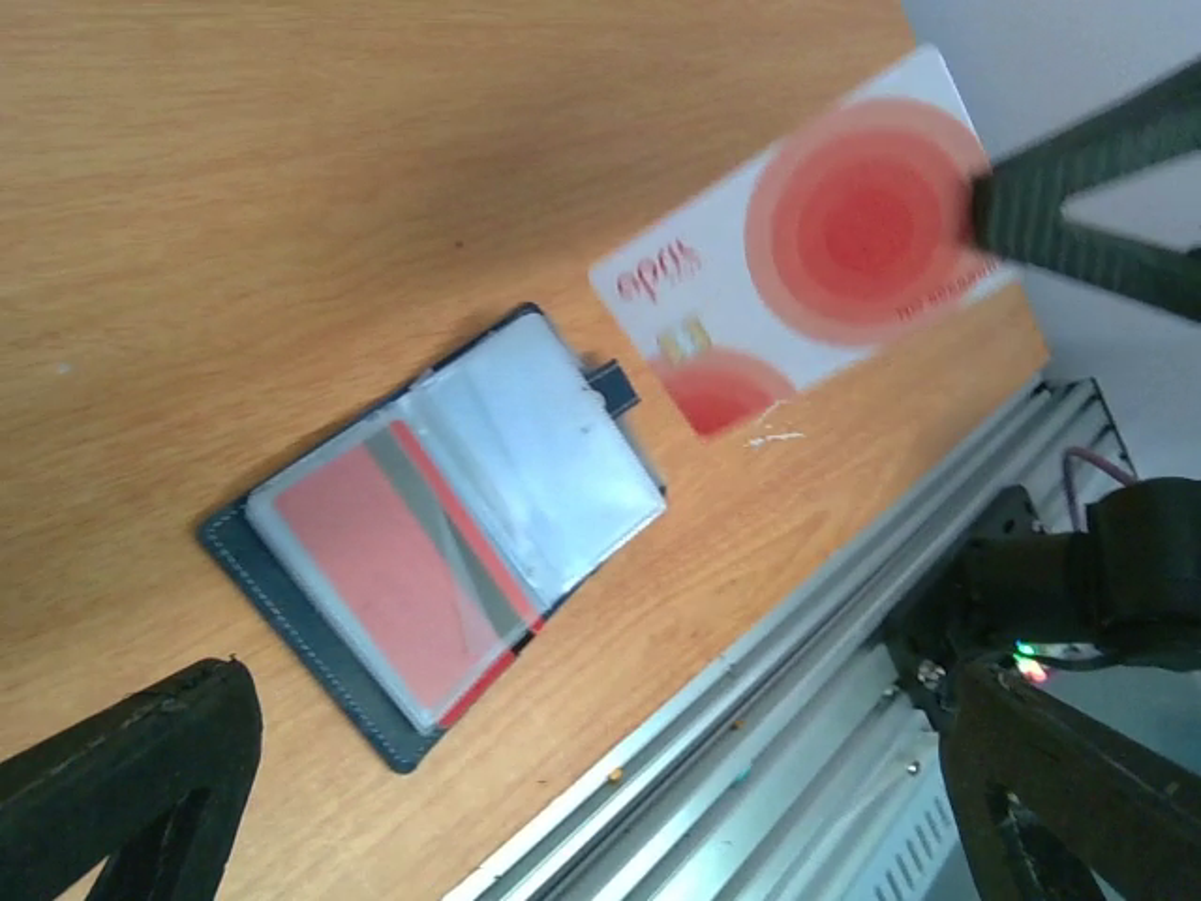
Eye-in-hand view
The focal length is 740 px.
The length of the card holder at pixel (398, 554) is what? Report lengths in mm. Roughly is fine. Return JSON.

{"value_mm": 162}

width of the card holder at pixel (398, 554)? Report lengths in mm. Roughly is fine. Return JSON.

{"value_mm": 98}

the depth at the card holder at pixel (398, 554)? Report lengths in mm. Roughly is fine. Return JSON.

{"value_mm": 246}

